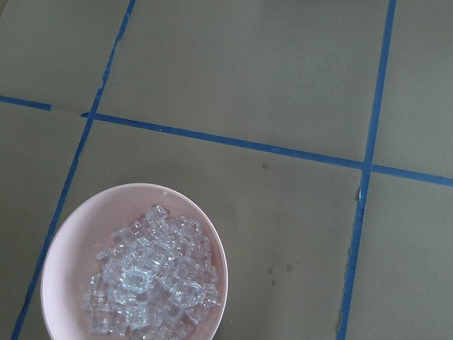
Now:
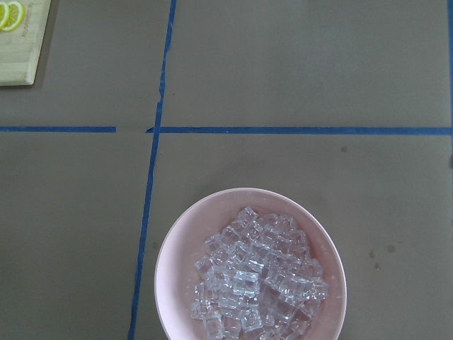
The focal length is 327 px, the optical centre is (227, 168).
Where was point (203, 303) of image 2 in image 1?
[96, 295]
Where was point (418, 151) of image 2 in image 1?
[331, 179]
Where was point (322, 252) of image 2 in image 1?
[218, 260]
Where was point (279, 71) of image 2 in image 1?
[221, 81]
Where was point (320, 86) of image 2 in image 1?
[255, 102]
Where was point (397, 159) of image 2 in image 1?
[311, 183]
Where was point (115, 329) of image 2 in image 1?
[6, 310]
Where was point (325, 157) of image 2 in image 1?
[247, 171]
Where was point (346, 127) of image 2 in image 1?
[271, 146]
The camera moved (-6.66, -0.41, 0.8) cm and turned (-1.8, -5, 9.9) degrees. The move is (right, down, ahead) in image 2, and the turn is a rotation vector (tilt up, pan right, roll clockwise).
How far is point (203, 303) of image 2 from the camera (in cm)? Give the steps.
In image 1: (96, 295)
Lens distortion: small
With the camera's turn undone = (96, 295) rotated by (1.8, 5, -9.9) degrees = (151, 297)
Disparity in x = 151 - 203 = -52 px
Pixels from centre = 151 - 227 = -76 px
Depth = (focal length * move right - pixels from centre * move ahead) / disparity = (327 * (-6.66) - (-76) * 0.8) / (-52) = (-2177.82 - (-60.8)) / (-52) = -2117.02 / (-52) = 40.7 cm
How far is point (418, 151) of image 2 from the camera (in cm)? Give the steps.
In image 1: (331, 179)
Lens distortion: small
With the camera's turn undone = (331, 179) rotated by (1.8, 5, -9.9) degrees = (363, 148)
Disparity in x = 363 - 418 = -55 px
Pixels from centre = 363 - 227 = 136 px
Depth = (focal length * move right - pixels from centre * move ahead) / disparity = (327 * (-6.66) - 136 * 0.8) / (-55) = (-2177.82 - 108.8) / (-55) = -2286.62 / (-55) = 41.6 cm
